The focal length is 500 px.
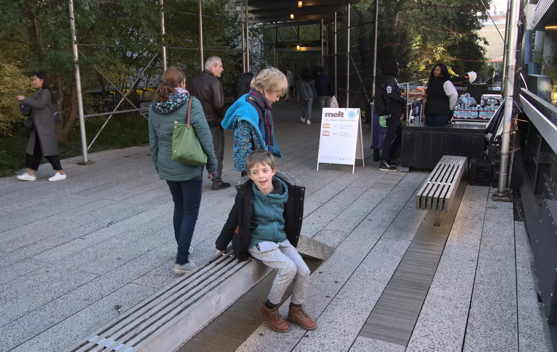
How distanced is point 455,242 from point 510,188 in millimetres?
2254

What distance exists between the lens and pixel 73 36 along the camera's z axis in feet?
26.7

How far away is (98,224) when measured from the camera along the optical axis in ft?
18.1

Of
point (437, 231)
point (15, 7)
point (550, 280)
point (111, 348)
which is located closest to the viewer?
point (111, 348)

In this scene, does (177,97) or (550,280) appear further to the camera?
(177,97)

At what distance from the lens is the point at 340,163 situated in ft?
27.8

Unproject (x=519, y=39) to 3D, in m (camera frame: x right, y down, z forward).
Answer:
(3.61, -2.04, 7.41)

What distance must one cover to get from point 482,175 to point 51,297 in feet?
19.0

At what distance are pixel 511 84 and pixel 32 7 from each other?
24.8 ft

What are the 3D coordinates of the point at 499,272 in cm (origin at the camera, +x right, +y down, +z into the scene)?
(184, 80, 413)

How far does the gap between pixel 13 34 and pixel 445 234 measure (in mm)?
7658

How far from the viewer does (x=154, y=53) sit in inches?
392

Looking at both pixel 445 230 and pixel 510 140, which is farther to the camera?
pixel 510 140

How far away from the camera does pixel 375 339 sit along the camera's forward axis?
10.4 feet

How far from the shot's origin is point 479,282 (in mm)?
3938

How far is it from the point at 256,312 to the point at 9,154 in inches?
269

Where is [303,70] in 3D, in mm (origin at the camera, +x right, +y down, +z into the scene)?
(721, -3104, 14547)

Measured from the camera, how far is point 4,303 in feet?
12.2

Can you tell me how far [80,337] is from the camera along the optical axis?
3240 mm

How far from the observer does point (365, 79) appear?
14.1m

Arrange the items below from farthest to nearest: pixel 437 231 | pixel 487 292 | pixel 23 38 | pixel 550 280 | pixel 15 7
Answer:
pixel 23 38, pixel 15 7, pixel 437 231, pixel 487 292, pixel 550 280

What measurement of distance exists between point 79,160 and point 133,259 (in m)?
5.25
